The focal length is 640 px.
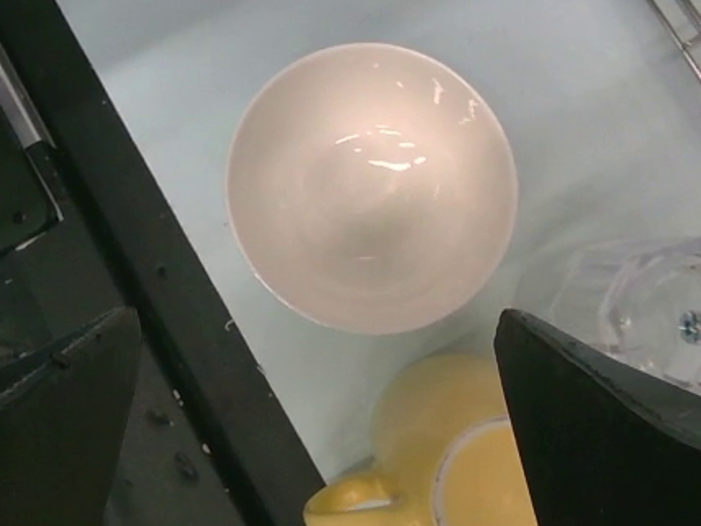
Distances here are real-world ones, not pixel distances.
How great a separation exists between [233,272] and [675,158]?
0.227 metres

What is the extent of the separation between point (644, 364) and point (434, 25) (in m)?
0.193

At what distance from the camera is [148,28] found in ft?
1.070

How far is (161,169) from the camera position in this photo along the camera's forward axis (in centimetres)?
32.0

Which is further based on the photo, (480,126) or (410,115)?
(410,115)

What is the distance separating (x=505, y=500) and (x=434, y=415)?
0.037 metres

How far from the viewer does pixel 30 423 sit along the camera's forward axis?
0.309ft

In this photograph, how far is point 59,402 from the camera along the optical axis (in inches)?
4.10

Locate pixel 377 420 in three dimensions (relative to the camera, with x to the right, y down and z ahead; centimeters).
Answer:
(1.2, 7.2, 30.0)

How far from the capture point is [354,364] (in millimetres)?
316

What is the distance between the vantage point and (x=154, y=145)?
321 millimetres

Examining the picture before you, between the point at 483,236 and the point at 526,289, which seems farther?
the point at 526,289

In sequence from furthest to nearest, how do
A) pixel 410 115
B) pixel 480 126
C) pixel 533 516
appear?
1. pixel 410 115
2. pixel 480 126
3. pixel 533 516

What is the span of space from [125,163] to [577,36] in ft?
0.786

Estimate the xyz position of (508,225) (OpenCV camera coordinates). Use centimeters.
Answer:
(6.2, -1.5, 25.6)

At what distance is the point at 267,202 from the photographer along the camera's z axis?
0.994 feet

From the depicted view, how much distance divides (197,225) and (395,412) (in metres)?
0.133

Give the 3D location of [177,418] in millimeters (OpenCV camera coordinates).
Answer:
(-83, 75, 310)

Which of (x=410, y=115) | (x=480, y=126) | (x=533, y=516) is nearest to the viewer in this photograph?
(x=533, y=516)

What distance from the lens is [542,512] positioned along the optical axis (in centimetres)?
12.4

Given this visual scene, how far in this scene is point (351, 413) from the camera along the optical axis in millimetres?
314

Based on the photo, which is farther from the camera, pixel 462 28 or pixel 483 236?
pixel 462 28

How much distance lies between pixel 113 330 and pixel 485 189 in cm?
19.1
